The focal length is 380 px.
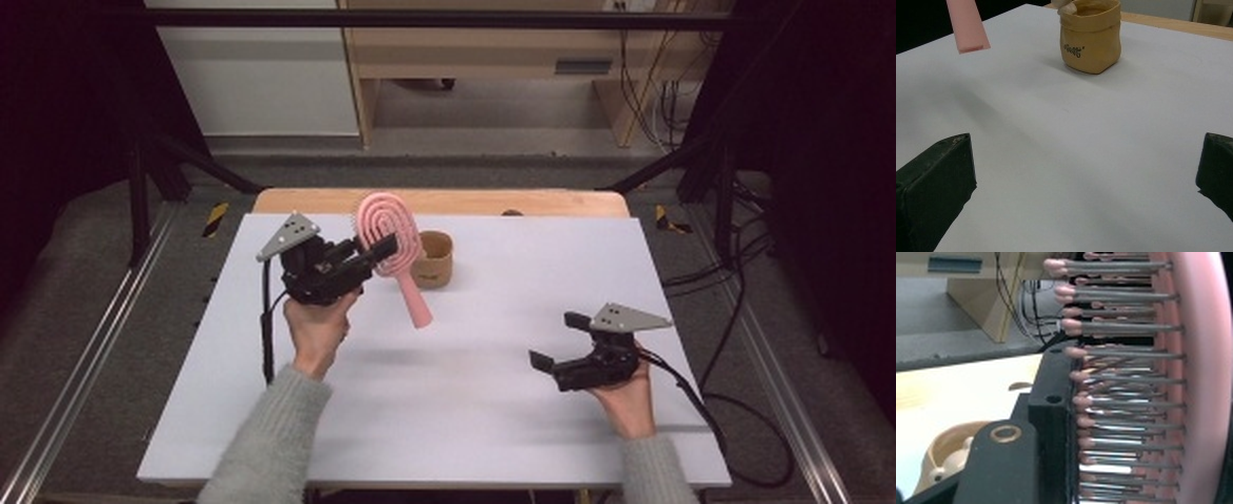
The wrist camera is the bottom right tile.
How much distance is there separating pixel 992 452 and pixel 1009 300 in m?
1.720

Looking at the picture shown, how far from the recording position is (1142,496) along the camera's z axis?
8.9 cm

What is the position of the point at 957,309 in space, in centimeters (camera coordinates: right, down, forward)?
(-55.8, -36.1, 201.6)

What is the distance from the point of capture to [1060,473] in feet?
0.282

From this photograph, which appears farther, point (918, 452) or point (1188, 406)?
point (918, 452)

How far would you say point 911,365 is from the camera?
4.975ft

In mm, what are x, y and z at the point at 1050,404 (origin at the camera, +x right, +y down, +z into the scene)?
(-3, 5, 82)

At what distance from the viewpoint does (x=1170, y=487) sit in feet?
0.277

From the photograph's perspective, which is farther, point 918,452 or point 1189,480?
point 918,452

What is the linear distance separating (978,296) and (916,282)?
0.500 metres

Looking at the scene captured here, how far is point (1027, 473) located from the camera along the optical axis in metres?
0.064

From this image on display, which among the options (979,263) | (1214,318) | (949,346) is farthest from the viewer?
(949,346)

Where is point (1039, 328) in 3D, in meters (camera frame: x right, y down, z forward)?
(-0.125, -0.258, 1.985)

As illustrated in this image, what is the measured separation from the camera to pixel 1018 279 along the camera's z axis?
1698 millimetres

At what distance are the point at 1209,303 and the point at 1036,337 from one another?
190.6 cm

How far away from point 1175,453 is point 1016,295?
1730 millimetres

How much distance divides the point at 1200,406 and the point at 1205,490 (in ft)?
0.063

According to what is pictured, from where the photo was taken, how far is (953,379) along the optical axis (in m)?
0.504

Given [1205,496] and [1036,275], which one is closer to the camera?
[1205,496]

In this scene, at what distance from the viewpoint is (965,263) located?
1.513m

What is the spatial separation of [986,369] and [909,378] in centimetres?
10.4

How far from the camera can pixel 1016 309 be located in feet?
5.942

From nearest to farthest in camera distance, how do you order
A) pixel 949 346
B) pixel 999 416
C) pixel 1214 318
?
pixel 1214 318, pixel 999 416, pixel 949 346
